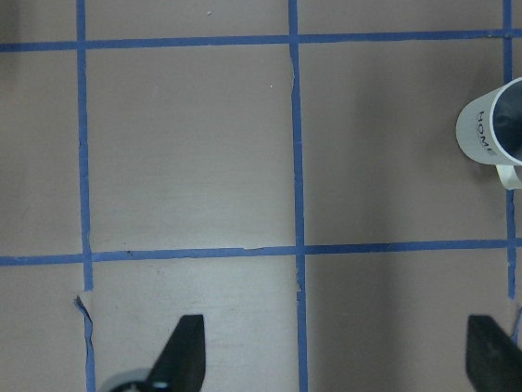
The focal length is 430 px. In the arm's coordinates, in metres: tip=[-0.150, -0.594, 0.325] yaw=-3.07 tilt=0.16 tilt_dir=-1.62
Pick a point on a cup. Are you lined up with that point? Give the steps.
Cup: pixel (516, 124)
Spot straight below the gripper: (307, 235)
Error right in the picture ≈ 0.235 m
Error up in the picture ≈ 0.119 m
Picture right, in the arm's axes = (cos(yaw), sin(yaw)) = (cos(-3.07), sin(-3.07)) = (-0.997, -0.072)
Picture up, in the arm's axes = (-sin(yaw), cos(yaw)) = (0.072, -0.997)
Move = error right · picture right + error up · picture up = 0.235 · (-0.997, -0.072) + 0.119 · (0.072, -0.997) = (-0.226, -0.136) m
Goal = tip + move = (-0.150, -0.594) + (-0.226, -0.136) = (-0.376, -0.730) m
Length of the move = √((-0.226)² + (-0.136)²) = 0.264 m
Lined up (within 0.02 m)? 0.264 ≥ 0.02, so no
